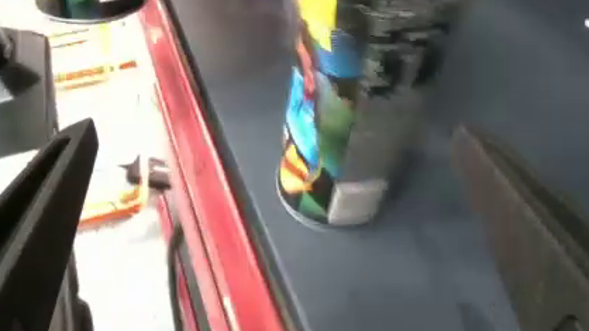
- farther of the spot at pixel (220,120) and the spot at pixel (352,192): spot at pixel (220,120)
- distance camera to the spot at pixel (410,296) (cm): 24
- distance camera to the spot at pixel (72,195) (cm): 10
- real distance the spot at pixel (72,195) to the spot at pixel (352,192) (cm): 15
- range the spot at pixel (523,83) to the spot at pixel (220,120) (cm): 22
